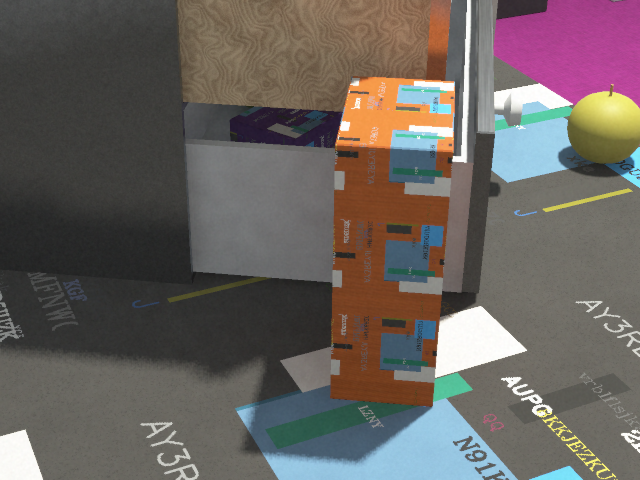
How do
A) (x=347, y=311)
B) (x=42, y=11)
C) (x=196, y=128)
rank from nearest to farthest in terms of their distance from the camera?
(x=347, y=311)
(x=42, y=11)
(x=196, y=128)

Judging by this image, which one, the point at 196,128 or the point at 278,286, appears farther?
the point at 196,128

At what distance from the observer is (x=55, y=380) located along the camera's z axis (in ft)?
2.246

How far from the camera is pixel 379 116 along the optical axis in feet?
2.011

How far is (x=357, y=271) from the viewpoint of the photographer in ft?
2.040

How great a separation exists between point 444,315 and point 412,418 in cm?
11.3

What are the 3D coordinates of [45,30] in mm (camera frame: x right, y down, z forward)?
(-174, -133, 694)

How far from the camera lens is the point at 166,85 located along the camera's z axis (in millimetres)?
703

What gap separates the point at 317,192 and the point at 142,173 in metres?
0.119

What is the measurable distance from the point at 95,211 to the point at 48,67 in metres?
0.107

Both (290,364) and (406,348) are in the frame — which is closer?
(406,348)

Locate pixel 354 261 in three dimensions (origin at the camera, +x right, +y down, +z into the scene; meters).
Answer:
(0.020, 0.012, 0.618)

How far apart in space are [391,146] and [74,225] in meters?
0.284

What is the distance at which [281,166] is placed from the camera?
733 mm

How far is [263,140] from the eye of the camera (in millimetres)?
922

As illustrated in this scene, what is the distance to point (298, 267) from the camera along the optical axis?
0.772m

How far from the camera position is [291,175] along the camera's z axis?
0.735m
